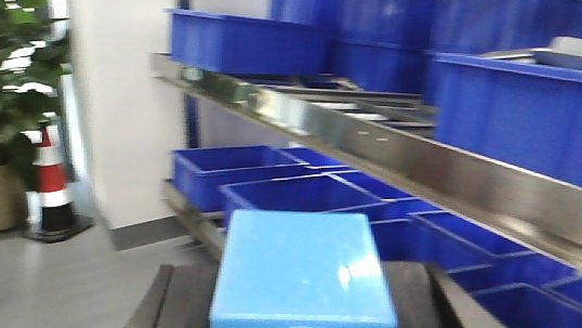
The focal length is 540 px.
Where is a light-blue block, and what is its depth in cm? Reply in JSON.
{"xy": [304, 278], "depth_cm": 9.7}
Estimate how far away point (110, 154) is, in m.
2.449
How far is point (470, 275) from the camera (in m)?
1.473
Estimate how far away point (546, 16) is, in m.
1.136
